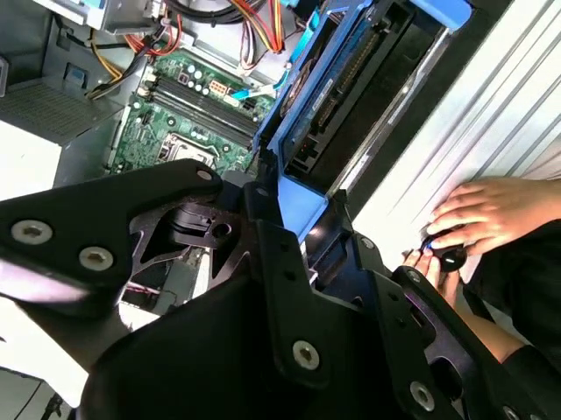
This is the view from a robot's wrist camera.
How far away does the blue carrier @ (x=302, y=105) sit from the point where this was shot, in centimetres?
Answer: Around 15.2 cm
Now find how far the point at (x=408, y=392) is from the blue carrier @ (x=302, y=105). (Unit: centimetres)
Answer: Around 11.8 cm
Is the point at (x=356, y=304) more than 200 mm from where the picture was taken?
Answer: No
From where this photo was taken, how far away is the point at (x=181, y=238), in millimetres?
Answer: Around 105 mm
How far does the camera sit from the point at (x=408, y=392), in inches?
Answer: Around 2.7 in
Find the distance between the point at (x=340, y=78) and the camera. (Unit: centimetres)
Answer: Around 13.0 cm
